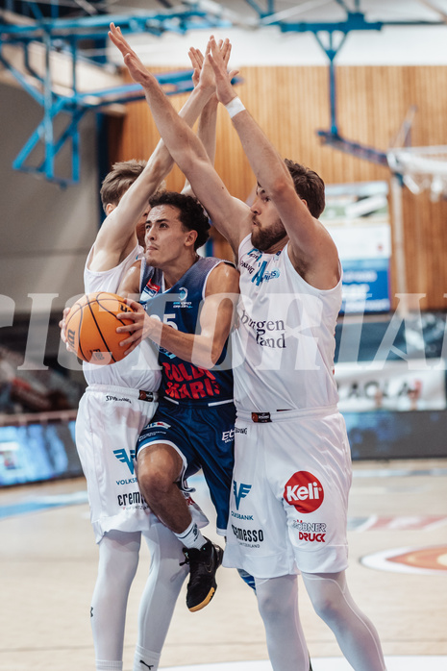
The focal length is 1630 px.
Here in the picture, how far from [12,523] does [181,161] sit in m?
14.2

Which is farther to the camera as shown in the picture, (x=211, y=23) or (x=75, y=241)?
(x=75, y=241)

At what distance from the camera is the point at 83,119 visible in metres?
42.7

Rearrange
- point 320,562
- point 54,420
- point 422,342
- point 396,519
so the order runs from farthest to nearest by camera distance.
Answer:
point 422,342 → point 54,420 → point 396,519 → point 320,562

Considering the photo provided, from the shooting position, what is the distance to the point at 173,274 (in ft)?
27.7

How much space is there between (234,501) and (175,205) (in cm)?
163

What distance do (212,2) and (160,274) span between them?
31.7m

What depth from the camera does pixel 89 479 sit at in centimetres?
852

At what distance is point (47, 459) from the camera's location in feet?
96.1

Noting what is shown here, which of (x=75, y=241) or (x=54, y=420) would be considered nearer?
(x=54, y=420)

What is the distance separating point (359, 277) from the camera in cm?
3931

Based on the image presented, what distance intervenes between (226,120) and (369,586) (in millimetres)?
29104

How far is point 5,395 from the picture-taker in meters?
35.8

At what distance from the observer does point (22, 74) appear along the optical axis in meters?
37.2

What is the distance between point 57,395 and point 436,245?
34.3 feet

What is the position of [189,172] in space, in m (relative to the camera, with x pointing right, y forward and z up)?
(-0.17, 8.16, 0.82)

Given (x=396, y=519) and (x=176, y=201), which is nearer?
(x=176, y=201)

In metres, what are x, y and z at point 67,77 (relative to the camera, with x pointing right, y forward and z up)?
(-3.90, 40.78, 6.46)

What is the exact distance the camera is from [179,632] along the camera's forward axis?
1163 cm

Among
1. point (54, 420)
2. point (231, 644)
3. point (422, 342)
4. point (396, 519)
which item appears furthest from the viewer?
point (422, 342)

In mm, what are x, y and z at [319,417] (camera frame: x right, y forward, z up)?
(452, 7656, -386)

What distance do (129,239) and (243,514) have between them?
6.07 feet

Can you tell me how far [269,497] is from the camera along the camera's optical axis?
24.7 ft
